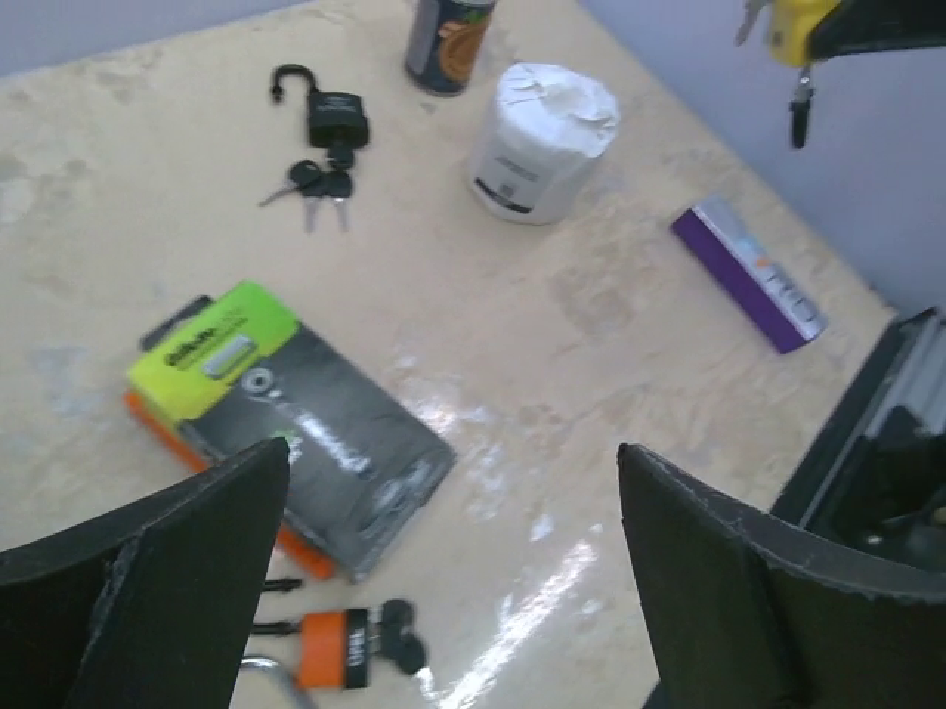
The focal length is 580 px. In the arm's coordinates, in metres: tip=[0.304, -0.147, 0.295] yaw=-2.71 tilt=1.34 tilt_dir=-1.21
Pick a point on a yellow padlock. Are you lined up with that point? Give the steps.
Yellow padlock: at (784, 43)
Going straight down, the gripper lands at: (357, 568)
Gap right in the picture ~ 0.171 m
Gap up in the picture ~ 0.235 m
Picture right, in the arm's axes = (cos(yaw), sin(yaw)) = (cos(-2.71), sin(-2.71)) = (-0.908, -0.418)
Picture up, in the arm's axes = (-sin(yaw), cos(yaw)) = (0.418, -0.908)
Move = gap right * picture right + gap up * picture up = 0.171 * (-0.908, -0.418) + 0.235 * (0.418, -0.908) = (-0.057, -0.285) m
New position = tip + move = (0.304, -0.147) + (-0.057, -0.285) = (0.247, -0.432) m
Distance to move = sqrt((-0.057)**2 + (-0.285)**2) = 0.291 m
Lined up (within 0.02 m)? 0.291 >= 0.02, so no
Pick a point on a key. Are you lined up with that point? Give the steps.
Key: at (303, 173)
Going straight down, the gripper lands at: (357, 568)
Gap right in the picture ~ -0.073 m
Gap up in the picture ~ 0.334 m
Picture right, in the arm's axes = (cos(yaw), sin(yaw)) = (cos(-2.71), sin(-2.71)) = (-0.908, -0.418)
Picture up, in the arm's axes = (-sin(yaw), cos(yaw)) = (0.418, -0.908)
Move = gap right * picture right + gap up * picture up = -0.073 * (-0.908, -0.418) + 0.334 * (0.418, -0.908) = (0.206, -0.273) m
New position = tip + move = (0.304, -0.147) + (0.206, -0.273) = (0.510, -0.420) m
Distance to move = sqrt(0.206**2 + (-0.273)**2) = 0.342 m
Lined up (within 0.02 m)? 0.342 >= 0.02, so no
